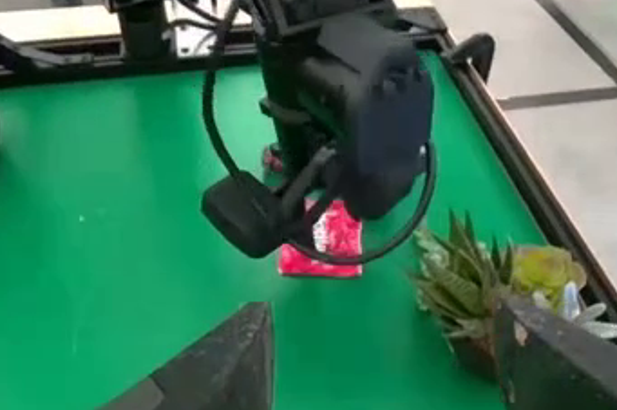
Determine how far the end effector tips are from the red candy packet at 335,228. Answer in cm. 42.5 cm.
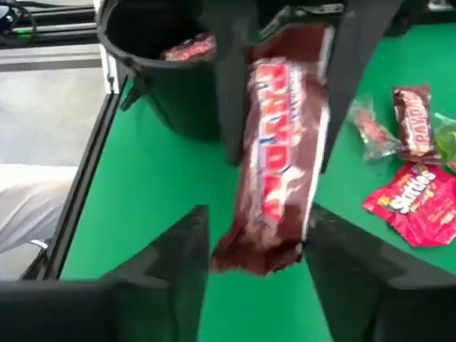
Determine how far the end effector tips are from the bright red candy packet. Answer in cm. 23.5 cm.
